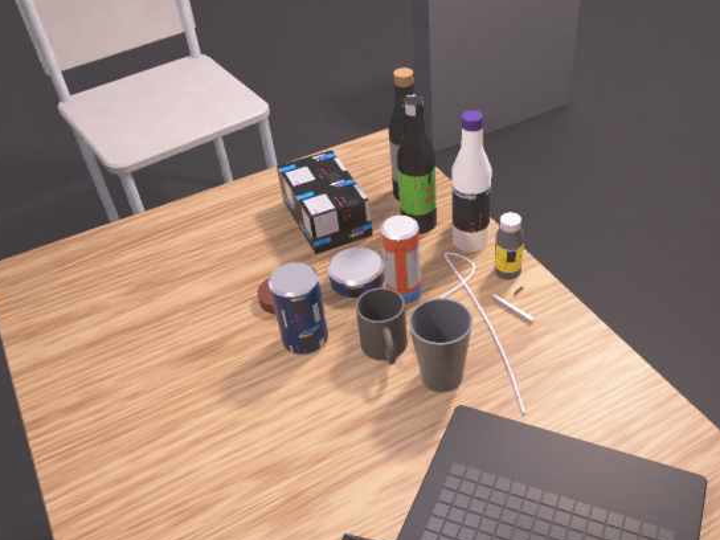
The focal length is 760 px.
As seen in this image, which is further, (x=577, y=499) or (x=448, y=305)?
(x=448, y=305)

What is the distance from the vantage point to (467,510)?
858mm

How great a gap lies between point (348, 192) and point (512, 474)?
53.8 centimetres

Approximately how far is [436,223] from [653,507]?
58.8cm

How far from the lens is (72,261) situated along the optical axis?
4.176ft

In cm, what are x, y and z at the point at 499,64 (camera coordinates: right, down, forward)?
(47.0, -69.0, 251.8)

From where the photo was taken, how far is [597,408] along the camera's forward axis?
957mm

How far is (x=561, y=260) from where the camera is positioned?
85.21 inches

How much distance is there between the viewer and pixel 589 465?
883 mm

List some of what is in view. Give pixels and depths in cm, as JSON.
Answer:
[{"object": "box", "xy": [324, 201], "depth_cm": 121.0}, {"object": "can", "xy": [356, 271], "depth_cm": 114.1}, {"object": "cup", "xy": [441, 328], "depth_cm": 100.5}, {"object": "laptop", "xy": [552, 523], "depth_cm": 83.4}]

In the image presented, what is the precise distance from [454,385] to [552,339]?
16.6cm

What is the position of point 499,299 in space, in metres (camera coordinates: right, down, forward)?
(0.208, 0.044, 1.108)

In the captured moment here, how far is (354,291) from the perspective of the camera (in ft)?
3.72

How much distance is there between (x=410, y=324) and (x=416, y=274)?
0.527ft

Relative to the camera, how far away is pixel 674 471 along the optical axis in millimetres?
864

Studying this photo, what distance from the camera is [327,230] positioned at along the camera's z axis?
1.21m
